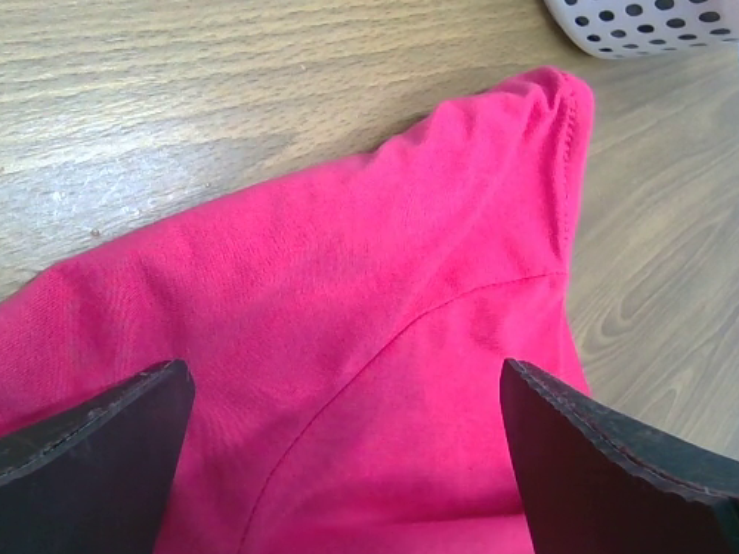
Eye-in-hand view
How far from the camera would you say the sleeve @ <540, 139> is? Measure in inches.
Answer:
I'd say 9.1 inches.
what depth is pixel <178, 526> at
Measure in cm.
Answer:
14.1 centimeters, roughly.
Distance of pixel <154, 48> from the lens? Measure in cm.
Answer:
Estimated at 15.3 centimeters.
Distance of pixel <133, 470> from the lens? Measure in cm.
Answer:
11.2 centimeters from the camera.
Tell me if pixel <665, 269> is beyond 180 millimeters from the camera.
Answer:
yes
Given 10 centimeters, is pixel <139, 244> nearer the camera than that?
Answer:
no
